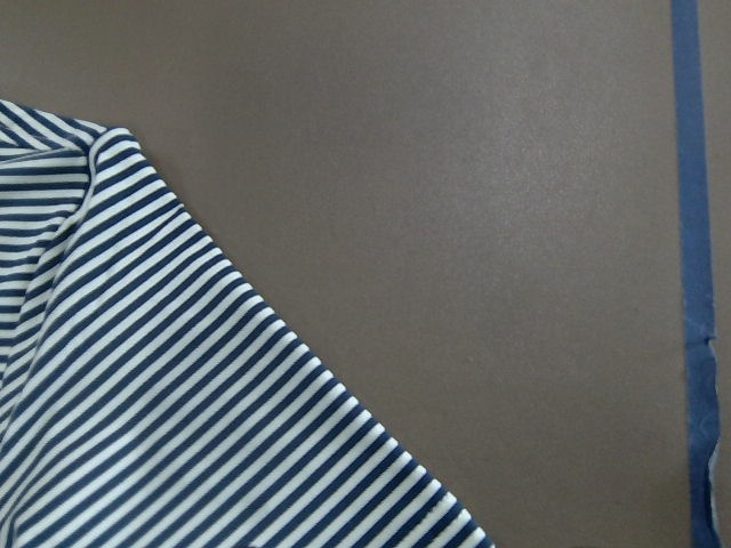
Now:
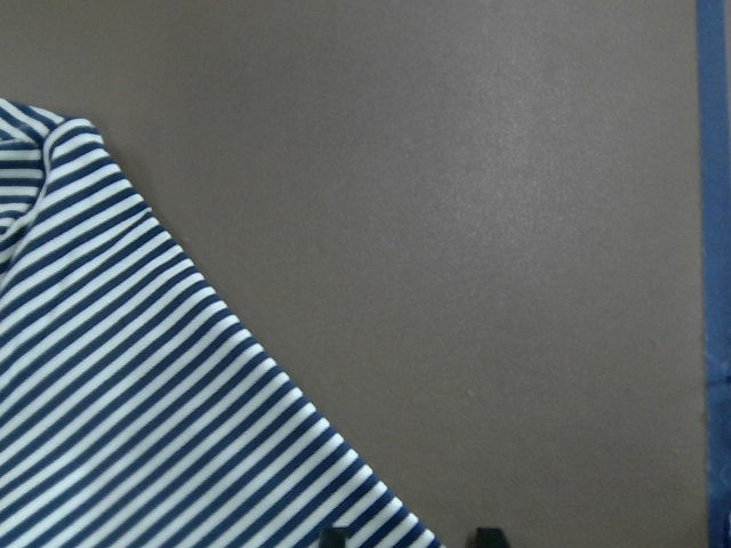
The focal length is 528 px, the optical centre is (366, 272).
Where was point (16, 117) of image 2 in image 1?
[63, 128]
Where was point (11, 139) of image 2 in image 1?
[61, 148]
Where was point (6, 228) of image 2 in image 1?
[58, 226]
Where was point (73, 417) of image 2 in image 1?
[121, 387]
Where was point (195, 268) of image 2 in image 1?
[223, 255]
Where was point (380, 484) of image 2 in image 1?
[392, 440]
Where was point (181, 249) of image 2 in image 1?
[210, 239]
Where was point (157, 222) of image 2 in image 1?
[189, 216]
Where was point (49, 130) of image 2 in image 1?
[94, 139]
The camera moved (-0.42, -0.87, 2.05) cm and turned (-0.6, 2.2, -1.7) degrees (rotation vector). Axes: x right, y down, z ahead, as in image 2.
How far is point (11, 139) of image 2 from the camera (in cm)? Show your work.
In image 1: (61, 148)
Lens distortion: small
Without the rotation = (61, 148) rotated by (0.6, -2.2, 1.7) degrees = (37, 130)
Shift in x = 37 - 11 = 26 px
Pixels from centre = 37 - 366 = -329 px
Depth = (focal length * move right - pixels from centre * move ahead) / shift = (528 * (-0.42) - (-329) * 2.05) / 26 = (-221.76 - (-674.45)) / 26 = 452.69 / 26 = 17.4 cm
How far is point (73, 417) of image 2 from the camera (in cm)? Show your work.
In image 1: (121, 387)
Lens distortion: small
Without the rotation = (121, 387) rotated by (0.6, -2.2, 1.7) degrees = (93, 376)
Shift in y = 376 - 417 = -41 px
Pixels from centre = 376 - 272 = 104 px
Depth = (focal length * move down - pixels from centre * move ahead) / shift = (528 * (-0.87) - 104 * 2.05) / (-41) = (-459.36 - 213.2) / (-41) = -672.56 / (-41) = 16.4 cm
